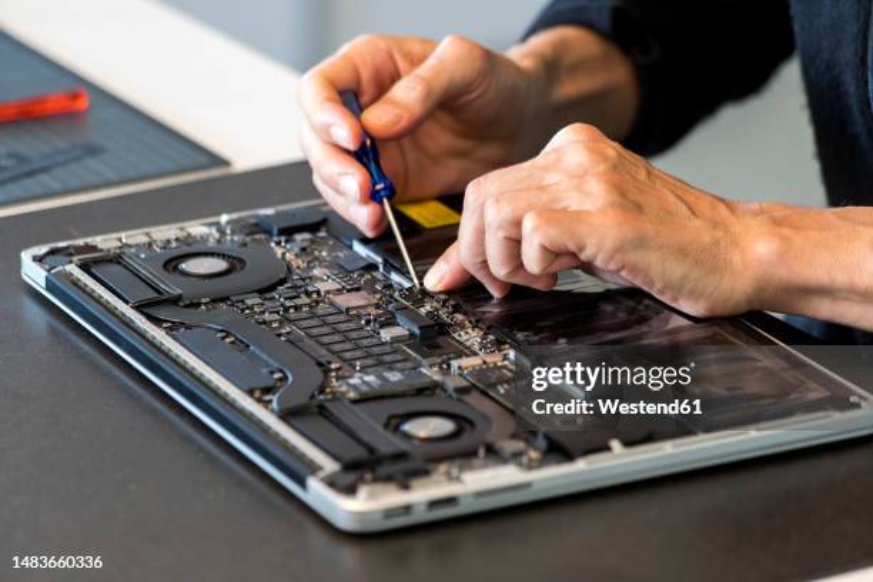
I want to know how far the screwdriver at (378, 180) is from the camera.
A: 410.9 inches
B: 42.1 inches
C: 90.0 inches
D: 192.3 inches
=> B
